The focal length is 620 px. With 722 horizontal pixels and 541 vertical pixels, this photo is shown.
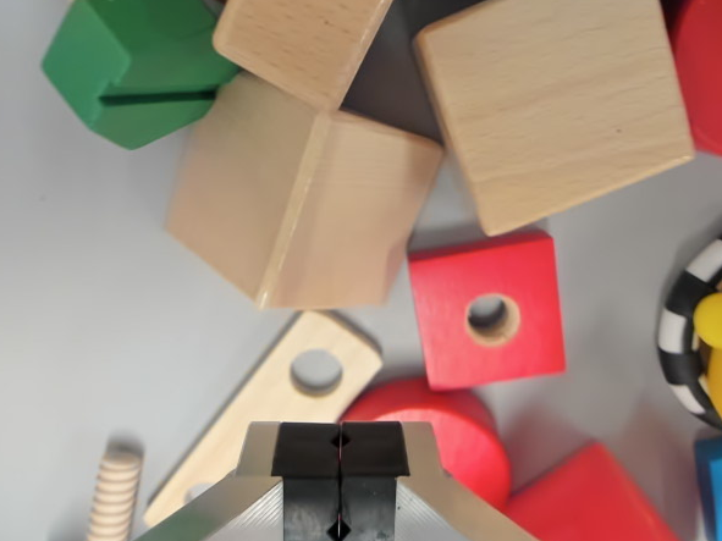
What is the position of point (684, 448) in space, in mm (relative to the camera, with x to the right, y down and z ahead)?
(91, 50, 173)

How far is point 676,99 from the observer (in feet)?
0.409

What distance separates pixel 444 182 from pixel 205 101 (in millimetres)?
58

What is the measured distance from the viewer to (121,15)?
108 millimetres

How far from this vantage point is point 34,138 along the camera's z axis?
14.8 cm

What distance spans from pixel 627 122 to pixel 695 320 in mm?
52

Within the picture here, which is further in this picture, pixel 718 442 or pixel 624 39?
pixel 718 442

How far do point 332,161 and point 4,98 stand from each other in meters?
0.081

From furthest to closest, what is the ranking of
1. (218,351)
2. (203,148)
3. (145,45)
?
(218,351) → (203,148) → (145,45)

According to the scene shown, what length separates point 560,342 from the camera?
153mm

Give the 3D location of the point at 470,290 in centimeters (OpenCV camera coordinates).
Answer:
(2.7, 0.5, 14.9)

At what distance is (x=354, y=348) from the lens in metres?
0.161

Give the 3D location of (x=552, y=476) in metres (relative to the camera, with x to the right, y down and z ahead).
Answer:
(0.053, 0.057, 0.170)

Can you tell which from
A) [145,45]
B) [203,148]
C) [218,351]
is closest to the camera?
[145,45]

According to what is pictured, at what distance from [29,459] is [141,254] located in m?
0.071

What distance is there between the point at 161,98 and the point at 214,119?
1.6 cm

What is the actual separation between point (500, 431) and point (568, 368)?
26mm

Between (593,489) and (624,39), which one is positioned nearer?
(624,39)

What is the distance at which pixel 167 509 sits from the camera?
0.175 metres

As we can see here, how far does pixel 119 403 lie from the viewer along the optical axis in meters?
0.170

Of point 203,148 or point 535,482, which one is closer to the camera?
point 203,148

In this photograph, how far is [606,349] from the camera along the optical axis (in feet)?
0.540

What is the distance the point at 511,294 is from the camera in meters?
0.149
